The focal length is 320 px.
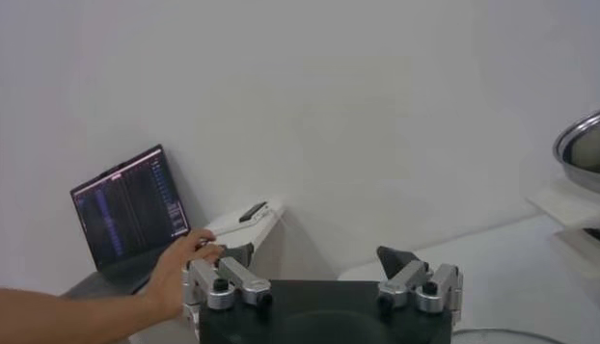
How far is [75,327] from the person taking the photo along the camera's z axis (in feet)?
1.116

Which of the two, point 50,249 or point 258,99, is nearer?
point 258,99

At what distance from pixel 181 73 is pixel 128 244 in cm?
46.5

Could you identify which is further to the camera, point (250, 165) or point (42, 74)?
point (42, 74)

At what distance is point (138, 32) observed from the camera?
710 millimetres

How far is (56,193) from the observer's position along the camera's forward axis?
0.916 meters

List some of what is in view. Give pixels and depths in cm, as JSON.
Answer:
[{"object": "laptop", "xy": [129, 216], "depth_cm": 82.1}]

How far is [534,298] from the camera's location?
0.446 metres

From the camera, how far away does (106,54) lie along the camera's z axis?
0.746m

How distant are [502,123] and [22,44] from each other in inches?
43.72

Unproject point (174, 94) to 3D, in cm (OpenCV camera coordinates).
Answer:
(-29.1, -17.8, 73.5)

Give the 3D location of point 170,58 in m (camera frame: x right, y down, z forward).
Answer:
(-0.290, -0.254, 0.710)

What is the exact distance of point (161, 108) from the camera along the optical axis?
75.4 cm

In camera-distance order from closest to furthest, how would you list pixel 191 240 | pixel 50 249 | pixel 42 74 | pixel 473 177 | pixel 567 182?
pixel 567 182 < pixel 191 240 < pixel 473 177 < pixel 42 74 < pixel 50 249

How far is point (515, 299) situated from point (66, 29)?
1059 mm

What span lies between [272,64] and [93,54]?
449mm

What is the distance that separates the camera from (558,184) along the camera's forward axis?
12.77 inches

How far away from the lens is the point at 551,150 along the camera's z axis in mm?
577
